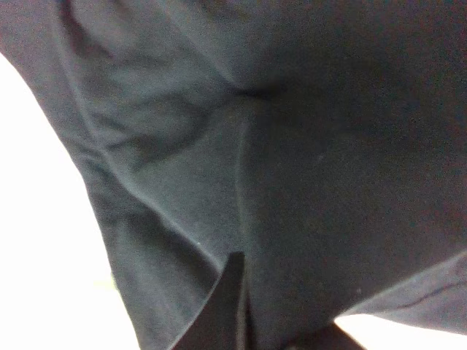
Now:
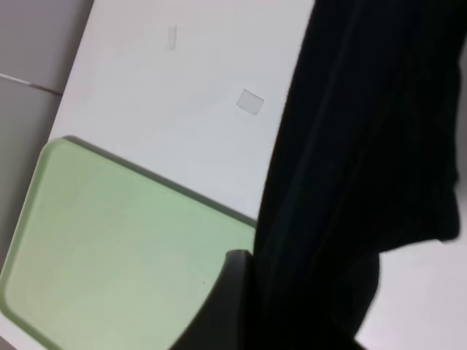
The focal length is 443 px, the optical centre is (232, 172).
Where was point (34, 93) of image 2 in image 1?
out of view
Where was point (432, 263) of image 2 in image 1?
out of view
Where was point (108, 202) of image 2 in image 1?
out of view
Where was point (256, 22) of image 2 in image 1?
out of view
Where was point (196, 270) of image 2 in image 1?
out of view
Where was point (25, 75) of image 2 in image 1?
out of view
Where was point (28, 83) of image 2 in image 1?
out of view
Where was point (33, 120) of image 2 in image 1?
out of view
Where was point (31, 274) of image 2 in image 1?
out of view
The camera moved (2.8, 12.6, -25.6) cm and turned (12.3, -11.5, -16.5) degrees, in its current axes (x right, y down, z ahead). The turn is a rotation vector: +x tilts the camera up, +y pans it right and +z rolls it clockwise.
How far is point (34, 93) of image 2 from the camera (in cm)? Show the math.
Match in image 1: out of view, so can't triangulate
Depth by eye ~ 63.6 cm
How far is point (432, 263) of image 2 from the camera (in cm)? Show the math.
Match in image 1: out of view, so can't triangulate
Depth by eye ~ 41.7 cm
